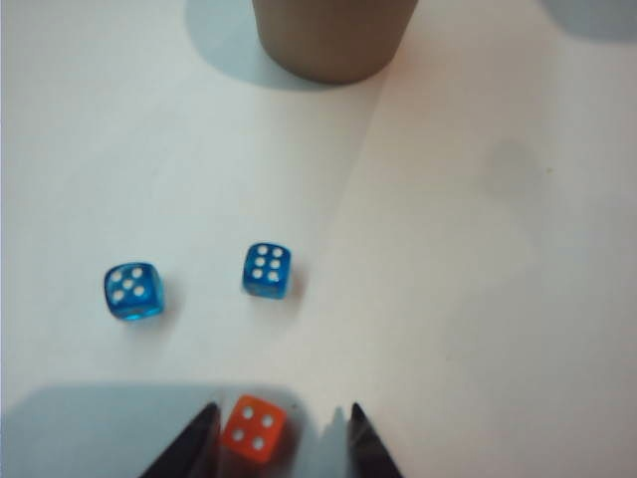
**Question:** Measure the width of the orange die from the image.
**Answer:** Roughly 1.2 centimeters.

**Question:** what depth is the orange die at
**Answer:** Roughly 10.2 centimeters.

